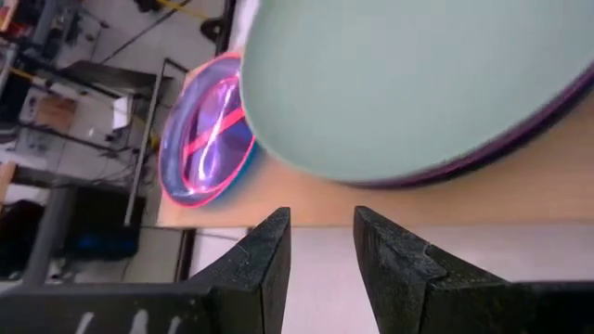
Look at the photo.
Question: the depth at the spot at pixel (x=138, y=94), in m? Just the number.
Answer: 2.590

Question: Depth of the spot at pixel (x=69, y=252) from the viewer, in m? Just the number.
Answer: 2.013

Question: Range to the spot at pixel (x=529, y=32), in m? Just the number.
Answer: 0.137

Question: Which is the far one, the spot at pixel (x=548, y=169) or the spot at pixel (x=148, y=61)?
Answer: spot at pixel (x=148, y=61)

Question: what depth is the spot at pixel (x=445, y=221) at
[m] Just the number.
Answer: 0.165

